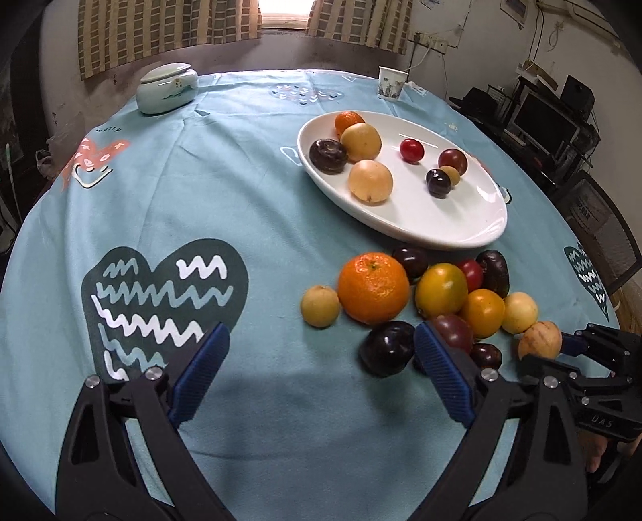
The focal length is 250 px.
The spot at [147, 198] nearer to the lens than the spot at [121, 261]?
A: No
B: Yes
=> A
The spot at [181, 172] nearer to the lens than the spot at [193, 269]?
A: No
B: Yes
=> A
The spot at [118, 257] nearer to the lens than the spot at [329, 106]?
A: No
B: Yes
=> B
